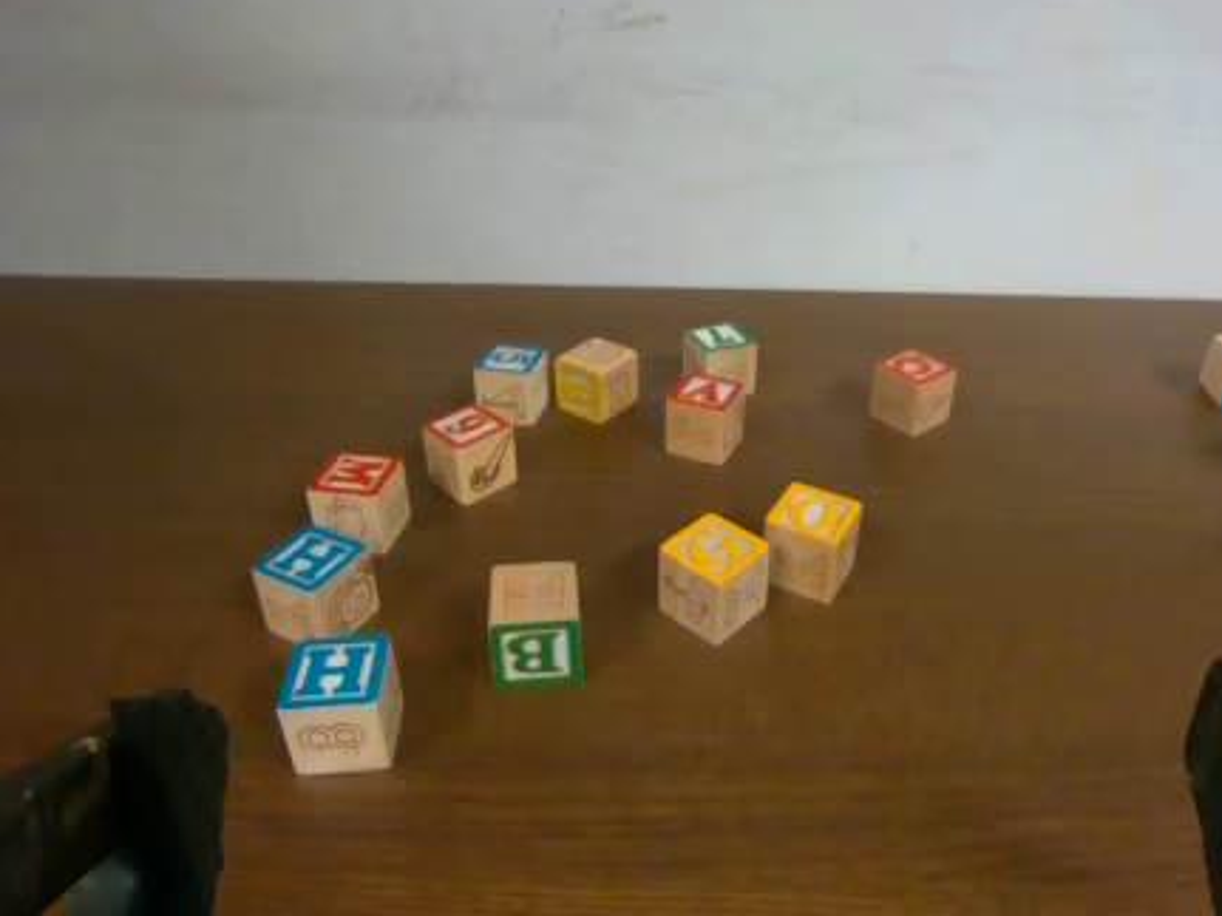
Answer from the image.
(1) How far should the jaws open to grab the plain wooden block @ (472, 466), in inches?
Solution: 1.6 in
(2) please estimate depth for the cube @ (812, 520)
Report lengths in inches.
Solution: 13.8 in
